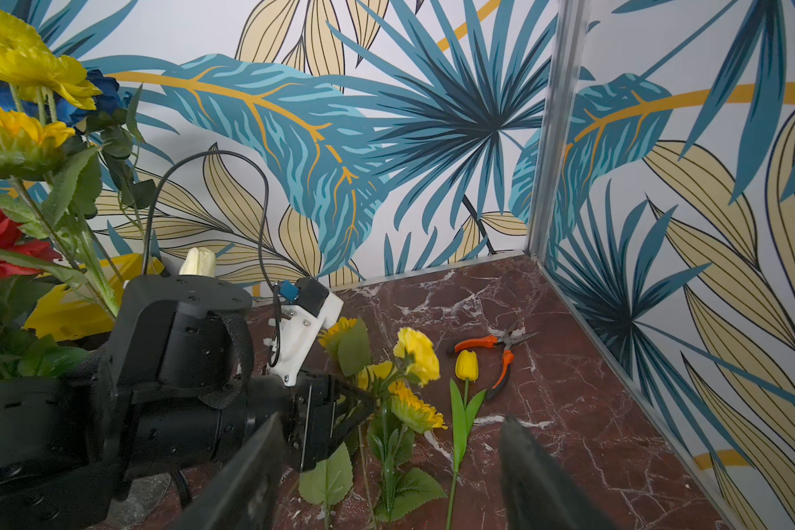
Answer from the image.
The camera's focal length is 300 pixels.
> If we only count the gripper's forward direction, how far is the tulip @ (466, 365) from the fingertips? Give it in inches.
11.8 inches
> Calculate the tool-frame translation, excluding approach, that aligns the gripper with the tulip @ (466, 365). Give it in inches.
4.9 inches to the right, 10.6 inches down
